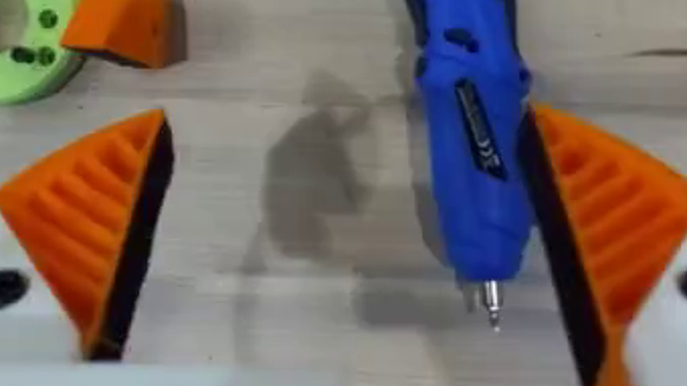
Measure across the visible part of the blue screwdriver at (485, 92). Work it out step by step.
Real size ≈ 5.1 cm
Edge pixels: (423, 103), (529, 86)
Size in the image = √((529 − 423)² + (103 − 86)²) = 107 px
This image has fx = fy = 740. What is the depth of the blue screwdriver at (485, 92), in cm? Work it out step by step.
Distance = focal length × real size / size in the image = 740 × 5.1 / 107 = 35.3 cm
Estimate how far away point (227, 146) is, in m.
0.391
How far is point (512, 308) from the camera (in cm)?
37.9
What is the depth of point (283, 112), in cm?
39.1
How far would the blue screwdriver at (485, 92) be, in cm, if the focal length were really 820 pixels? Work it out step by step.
Distance = focal length × real size / size in the image = 820 × 5.1 / 107 = 39.1 cm
